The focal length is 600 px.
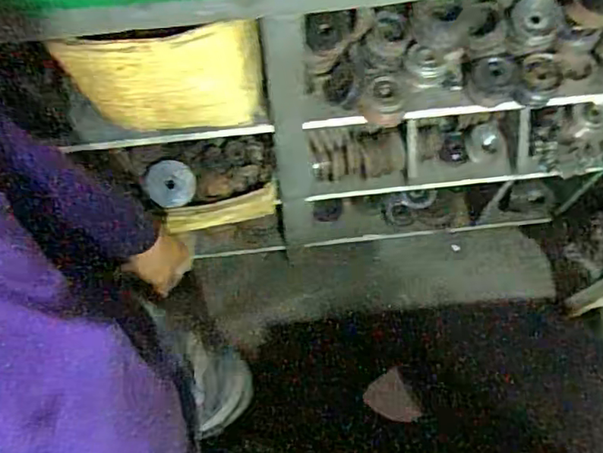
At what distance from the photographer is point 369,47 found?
825 millimetres

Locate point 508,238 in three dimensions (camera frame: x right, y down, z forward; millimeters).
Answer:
(488, 28, 1409)

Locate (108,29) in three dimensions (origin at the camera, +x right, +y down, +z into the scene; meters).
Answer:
(-0.191, -0.195, 0.593)

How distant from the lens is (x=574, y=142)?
40.79 inches

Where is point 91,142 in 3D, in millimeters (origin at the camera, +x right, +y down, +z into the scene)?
(-285, -114, 813)

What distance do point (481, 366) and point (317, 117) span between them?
0.784 m

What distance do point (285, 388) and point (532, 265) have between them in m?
0.633

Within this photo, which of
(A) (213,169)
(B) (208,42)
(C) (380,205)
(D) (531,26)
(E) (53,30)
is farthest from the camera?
(C) (380,205)

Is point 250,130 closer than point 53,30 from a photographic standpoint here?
No

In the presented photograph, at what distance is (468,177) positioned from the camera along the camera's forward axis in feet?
3.645

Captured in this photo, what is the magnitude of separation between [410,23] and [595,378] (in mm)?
1006

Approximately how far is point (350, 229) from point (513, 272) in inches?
16.30

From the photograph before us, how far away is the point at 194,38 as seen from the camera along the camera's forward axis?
2.217 ft

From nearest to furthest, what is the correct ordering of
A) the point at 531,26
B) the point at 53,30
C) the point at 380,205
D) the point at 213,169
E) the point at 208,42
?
the point at 53,30, the point at 208,42, the point at 531,26, the point at 213,169, the point at 380,205

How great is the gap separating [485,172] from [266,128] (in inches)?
18.66

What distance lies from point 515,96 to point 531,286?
67.6cm

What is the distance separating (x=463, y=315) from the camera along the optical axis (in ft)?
4.659

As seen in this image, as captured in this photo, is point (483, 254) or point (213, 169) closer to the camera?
point (213, 169)

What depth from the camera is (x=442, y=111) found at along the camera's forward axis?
864 millimetres

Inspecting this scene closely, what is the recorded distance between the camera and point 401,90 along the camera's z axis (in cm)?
82.6

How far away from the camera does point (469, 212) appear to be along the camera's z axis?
1.314m

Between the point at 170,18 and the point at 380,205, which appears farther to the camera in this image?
the point at 380,205

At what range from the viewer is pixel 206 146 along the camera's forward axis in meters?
0.971
